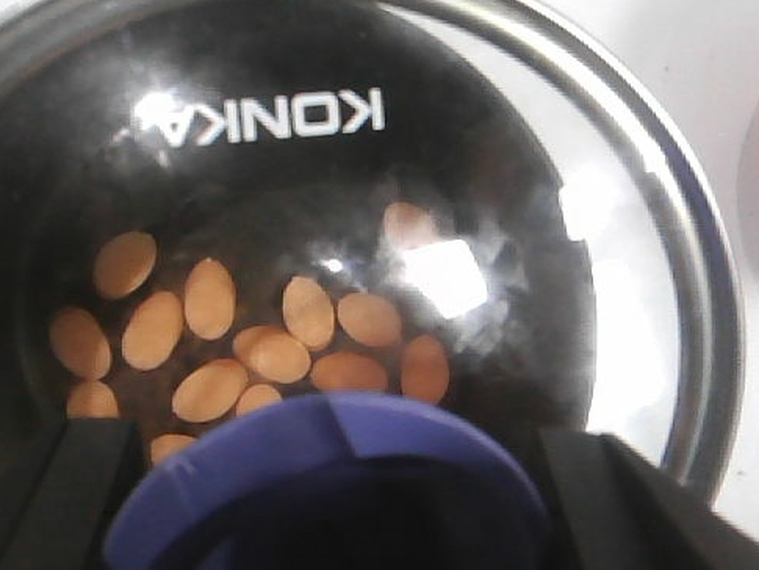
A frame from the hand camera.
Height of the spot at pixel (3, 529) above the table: 18.2 cm
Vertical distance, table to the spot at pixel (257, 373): 0.0 cm
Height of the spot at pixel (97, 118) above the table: 3.6 cm
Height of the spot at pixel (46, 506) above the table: 17.6 cm
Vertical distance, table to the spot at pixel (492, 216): 2.2 cm
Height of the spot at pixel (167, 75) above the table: 3.9 cm
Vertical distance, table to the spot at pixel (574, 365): 3.2 cm
